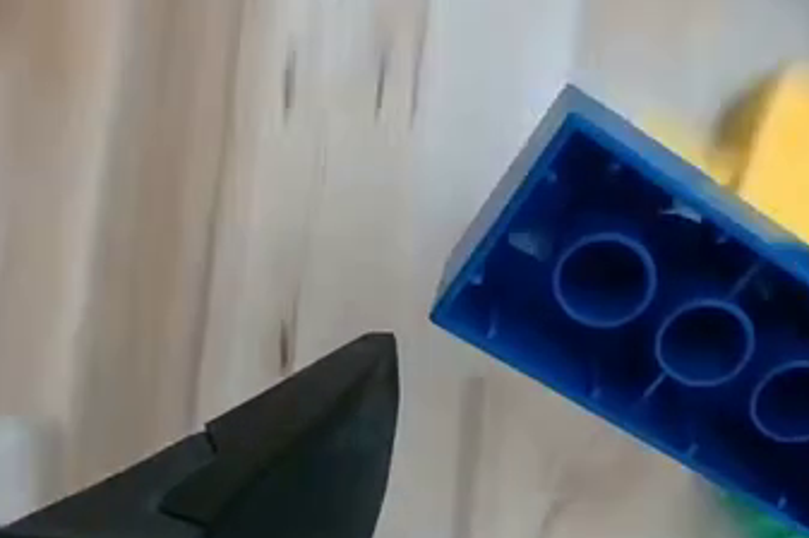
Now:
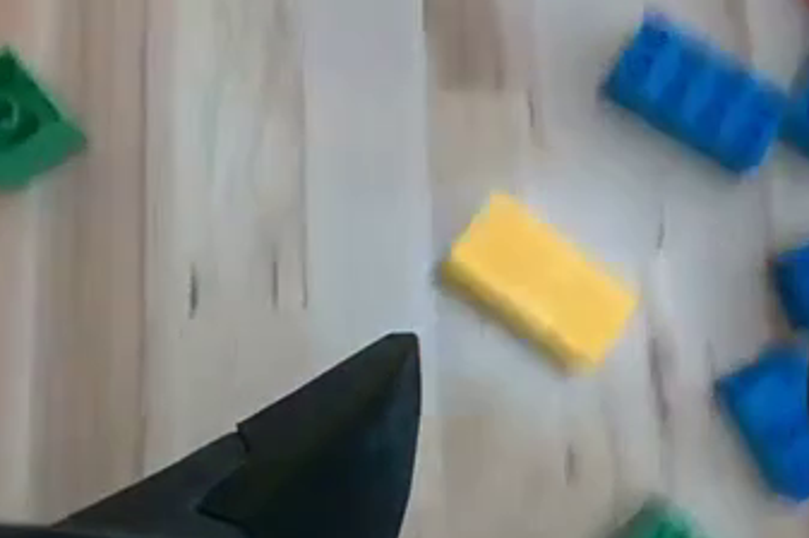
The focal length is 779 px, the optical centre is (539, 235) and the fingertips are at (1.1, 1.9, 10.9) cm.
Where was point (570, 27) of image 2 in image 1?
out of view
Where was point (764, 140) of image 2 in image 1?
out of view
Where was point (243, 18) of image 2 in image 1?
out of view
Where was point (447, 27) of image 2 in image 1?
out of view
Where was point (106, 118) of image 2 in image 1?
out of view
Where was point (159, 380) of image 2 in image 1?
[239, 184]
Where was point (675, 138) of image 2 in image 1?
out of view
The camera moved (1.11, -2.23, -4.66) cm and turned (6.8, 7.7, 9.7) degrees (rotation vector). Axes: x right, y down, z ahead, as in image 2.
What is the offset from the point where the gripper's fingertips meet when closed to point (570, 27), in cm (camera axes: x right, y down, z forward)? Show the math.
Same point in image 1: out of view, so can't triangulate
Depth by eye ≈ 30.4 cm
Right of the camera = (x − centre x) × depth ÷ focal length = (570 − 539) × 30.4 ÷ 779 = 1.2 cm
Down from the camera = (y − centre y) × depth ÷ focal length = (27 − 235) × 30.4 ÷ 779 = -8.1 cm
Offset = (right, down, depth) − fingertips = (1.2, -8.1, 30.4) − (1.1, 1.9, 10.9) = (0.1, -10.0, 19.5) cm
Between the fingers? no
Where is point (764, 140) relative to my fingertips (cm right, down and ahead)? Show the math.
Same point in image 1: out of view, so can't triangulate
Depth by eye ≈ 28.7 cm
Right of the camera = (x − centre x) × depth ÷ focal length = (764 − 539) × 28.7 ÷ 779 = 8.3 cm
Down from the camera = (y − centre y) × depth ÷ focal length = (140 − 235) × 28.7 ÷ 779 = -3.5 cm
Offset = (right, down, depth) − fingertips = (8.3, -3.5, 28.7) − (1.1, 1.9, 10.9) = (7.2, -5.4, 17.8) cm
Between the fingers? no
